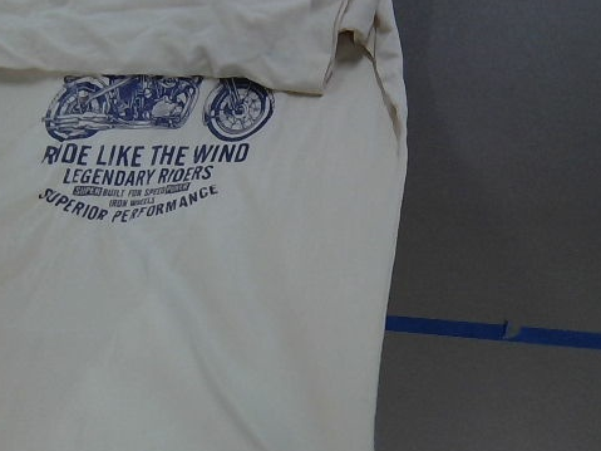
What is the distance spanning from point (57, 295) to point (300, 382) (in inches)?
6.95

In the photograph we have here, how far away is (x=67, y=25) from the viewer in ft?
1.466

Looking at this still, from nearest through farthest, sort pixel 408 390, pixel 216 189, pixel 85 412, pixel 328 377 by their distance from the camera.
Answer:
1. pixel 328 377
2. pixel 85 412
3. pixel 408 390
4. pixel 216 189

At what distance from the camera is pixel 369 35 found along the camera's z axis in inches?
16.08

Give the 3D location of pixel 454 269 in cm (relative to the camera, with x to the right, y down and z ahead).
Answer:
(10.1, 2.9, 37.6)

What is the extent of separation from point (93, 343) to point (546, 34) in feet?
1.169

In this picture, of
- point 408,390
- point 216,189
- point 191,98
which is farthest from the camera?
point 191,98

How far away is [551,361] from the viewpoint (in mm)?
358

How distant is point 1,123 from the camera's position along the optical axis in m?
0.444

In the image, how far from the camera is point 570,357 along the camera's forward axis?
1.169ft

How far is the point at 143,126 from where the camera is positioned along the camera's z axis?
42.3 cm

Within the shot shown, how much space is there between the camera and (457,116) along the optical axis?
1.280ft

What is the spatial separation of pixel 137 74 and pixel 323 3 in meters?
0.144

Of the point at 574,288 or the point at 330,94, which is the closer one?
the point at 574,288

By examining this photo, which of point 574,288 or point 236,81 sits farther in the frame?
point 236,81

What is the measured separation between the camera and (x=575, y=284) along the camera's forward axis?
0.362 meters

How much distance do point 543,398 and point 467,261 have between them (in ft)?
0.317

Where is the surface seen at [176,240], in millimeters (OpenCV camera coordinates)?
(-81, 10, 381)

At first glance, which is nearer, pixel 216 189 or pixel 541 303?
pixel 541 303

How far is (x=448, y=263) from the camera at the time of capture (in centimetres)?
37.7

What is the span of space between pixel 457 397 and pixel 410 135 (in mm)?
175

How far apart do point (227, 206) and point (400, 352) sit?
0.148m

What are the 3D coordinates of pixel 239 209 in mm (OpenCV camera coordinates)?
(-40, -11, 383)
